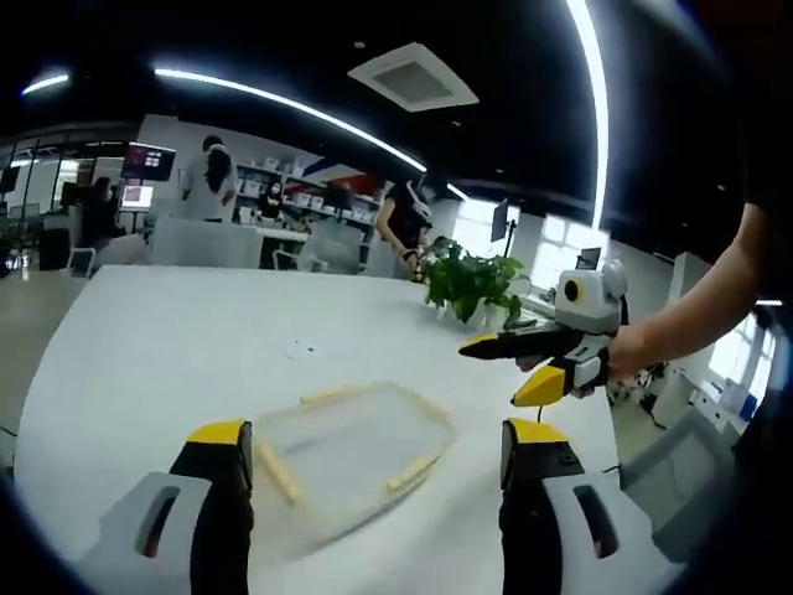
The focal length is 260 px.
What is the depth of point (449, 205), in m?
6.06
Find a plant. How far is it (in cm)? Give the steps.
Location: (464, 279)
Opposite edges: (464, 321), (482, 258)
Size in pixels = √((482 − 464)² + (321 − 258)²) = 66 px
Real size ≈ 21.0 cm
Depth = focal length × real size ÷ size in pixels = 260 × 21.0 ÷ 66 = 82.7 cm
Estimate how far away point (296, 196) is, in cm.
491.6
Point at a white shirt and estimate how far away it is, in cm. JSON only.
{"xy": [202, 203], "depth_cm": 171.2}
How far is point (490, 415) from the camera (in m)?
0.38
